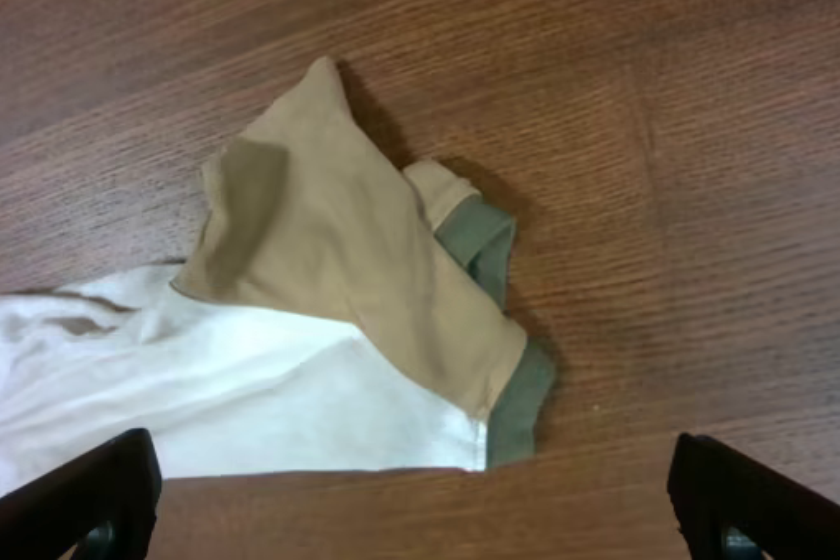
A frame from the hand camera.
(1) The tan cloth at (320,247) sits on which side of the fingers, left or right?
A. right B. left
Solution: B
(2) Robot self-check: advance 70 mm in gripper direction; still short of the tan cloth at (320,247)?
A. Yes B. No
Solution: A
